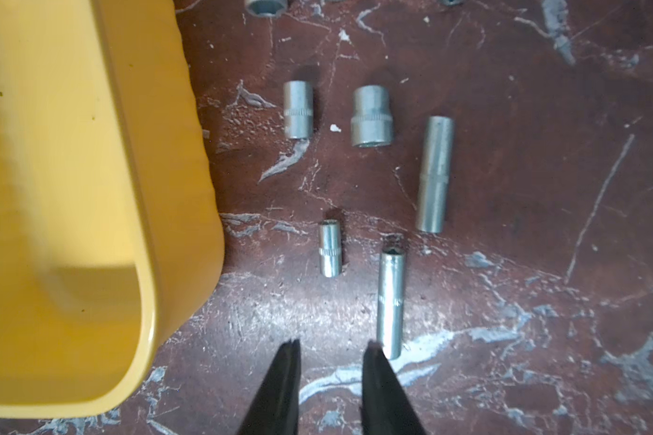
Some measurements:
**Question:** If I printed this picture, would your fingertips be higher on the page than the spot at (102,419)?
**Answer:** yes

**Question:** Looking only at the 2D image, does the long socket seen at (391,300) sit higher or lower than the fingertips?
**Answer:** higher

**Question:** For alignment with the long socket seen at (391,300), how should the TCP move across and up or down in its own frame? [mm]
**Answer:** 28 to the right; 24 down

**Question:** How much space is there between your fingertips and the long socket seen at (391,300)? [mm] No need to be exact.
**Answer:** 58

